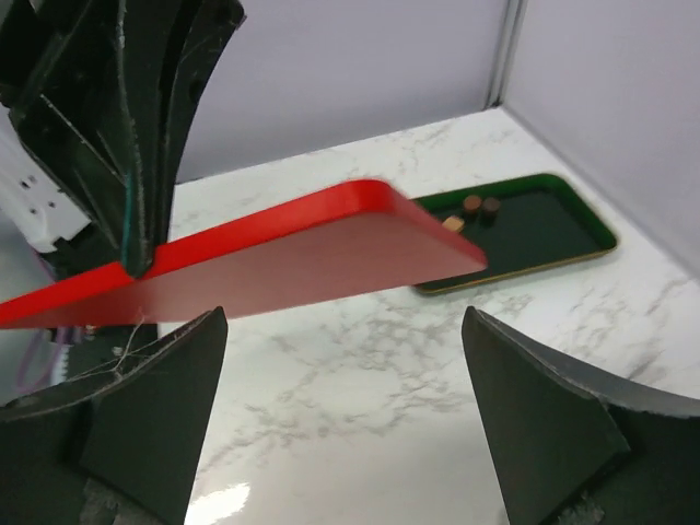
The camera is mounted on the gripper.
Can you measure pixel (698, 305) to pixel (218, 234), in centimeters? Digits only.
64

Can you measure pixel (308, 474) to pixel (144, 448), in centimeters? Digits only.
39

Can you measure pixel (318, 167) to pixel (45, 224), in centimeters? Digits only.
45

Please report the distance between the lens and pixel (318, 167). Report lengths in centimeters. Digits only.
78

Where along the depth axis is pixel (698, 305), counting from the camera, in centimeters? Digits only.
55

